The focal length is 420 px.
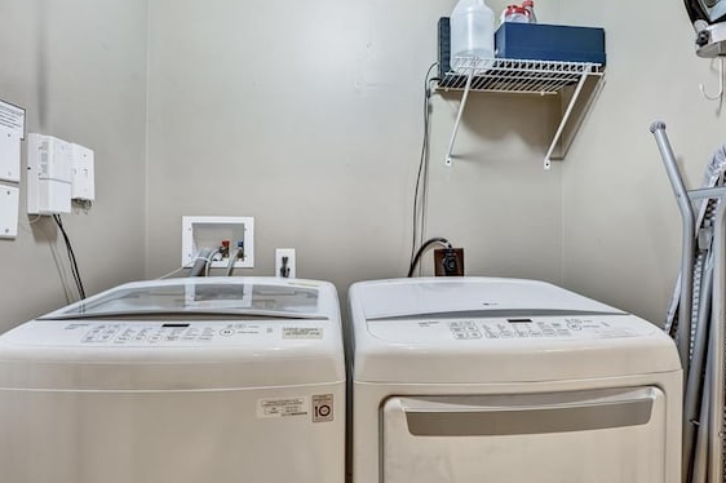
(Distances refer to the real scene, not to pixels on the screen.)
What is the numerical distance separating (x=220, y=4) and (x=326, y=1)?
0.39m

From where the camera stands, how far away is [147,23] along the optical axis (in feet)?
5.14

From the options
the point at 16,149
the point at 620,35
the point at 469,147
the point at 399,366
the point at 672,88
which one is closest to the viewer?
the point at 399,366

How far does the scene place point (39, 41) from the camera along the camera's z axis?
3.35 ft

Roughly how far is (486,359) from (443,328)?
4.0 inches

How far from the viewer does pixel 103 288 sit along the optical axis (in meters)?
1.31

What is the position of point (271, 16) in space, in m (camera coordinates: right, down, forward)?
(-0.34, -0.85, 1.60)

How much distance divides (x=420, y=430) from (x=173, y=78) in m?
1.49

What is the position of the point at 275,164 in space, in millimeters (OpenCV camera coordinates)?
(-327, -289, 1596)

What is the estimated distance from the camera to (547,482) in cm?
75

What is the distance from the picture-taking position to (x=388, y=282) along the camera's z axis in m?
1.26

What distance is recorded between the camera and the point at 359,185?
1617 mm

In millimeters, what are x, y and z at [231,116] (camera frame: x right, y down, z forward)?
(-489, -465, 1585)

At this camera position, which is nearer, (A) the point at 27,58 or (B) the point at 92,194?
(A) the point at 27,58

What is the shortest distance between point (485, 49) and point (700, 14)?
1.94ft

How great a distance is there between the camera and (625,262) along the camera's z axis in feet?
4.25

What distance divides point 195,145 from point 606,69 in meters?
1.46

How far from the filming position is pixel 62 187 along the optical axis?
105cm

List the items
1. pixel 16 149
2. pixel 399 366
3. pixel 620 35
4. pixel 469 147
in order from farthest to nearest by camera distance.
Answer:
pixel 469 147 → pixel 620 35 → pixel 16 149 → pixel 399 366

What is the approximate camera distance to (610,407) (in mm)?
757

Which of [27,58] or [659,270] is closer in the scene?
[27,58]

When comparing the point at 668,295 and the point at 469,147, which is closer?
the point at 668,295

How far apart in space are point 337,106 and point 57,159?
3.01 feet
